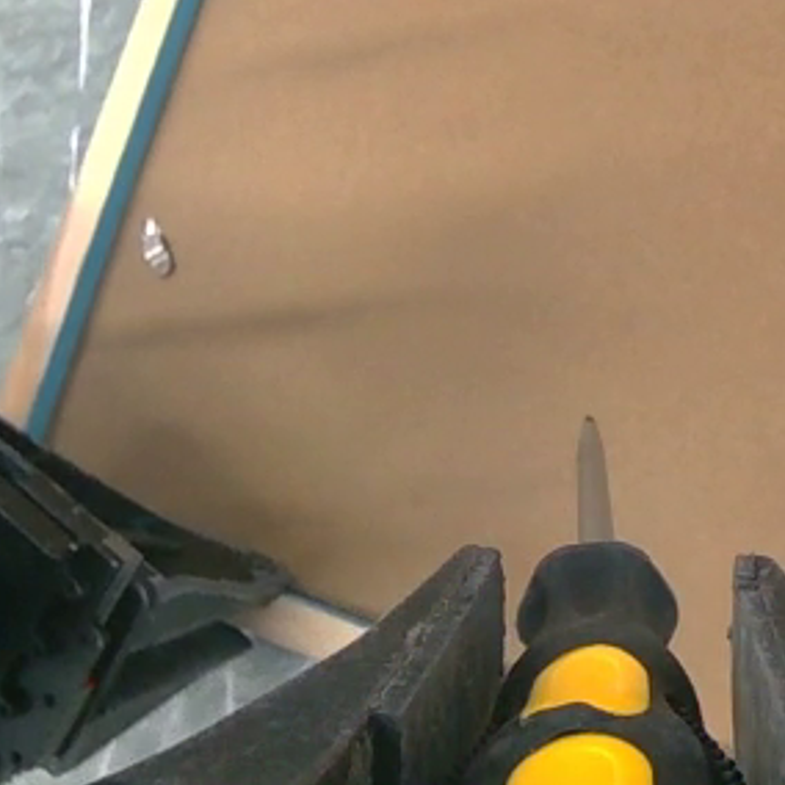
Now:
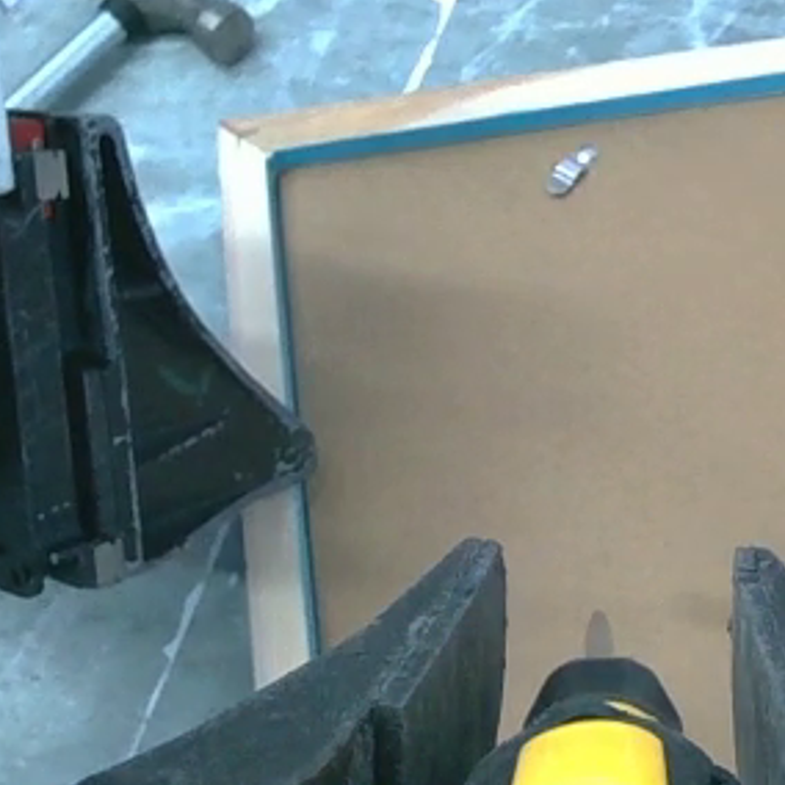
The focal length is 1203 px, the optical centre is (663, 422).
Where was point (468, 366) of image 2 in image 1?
[182, 227]
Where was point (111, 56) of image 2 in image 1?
out of view
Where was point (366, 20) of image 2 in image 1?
out of view
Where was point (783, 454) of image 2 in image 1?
[439, 223]
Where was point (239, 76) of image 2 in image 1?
out of view
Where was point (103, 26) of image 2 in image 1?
out of view
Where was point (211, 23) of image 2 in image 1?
out of view
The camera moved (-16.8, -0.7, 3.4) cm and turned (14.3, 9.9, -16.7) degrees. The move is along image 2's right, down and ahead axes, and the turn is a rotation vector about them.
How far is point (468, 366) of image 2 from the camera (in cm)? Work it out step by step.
In image 1: (182, 227)
Lens distortion: small
Corrected for the turn = (182, 227) rotated by (-14.3, -9.9, 16.7) degrees = (-22, 353)
Disparity in x = -22 - 468 = -490 px
Pixels from centre = -22 - 663 = -685 px
Depth = (focal length × move right - pixels from centre × move ahead) / disparity = (1203 × (-16.8) - (-685) × 3.4) / (-490) = (-20210.4 - (-2329)) / (-490) = -17881.4 / (-490) = 36.5 cm
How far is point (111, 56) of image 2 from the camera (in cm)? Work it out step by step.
In image 1: out of view, so can't triangulate
Depth by eye ≈ 41.4 cm
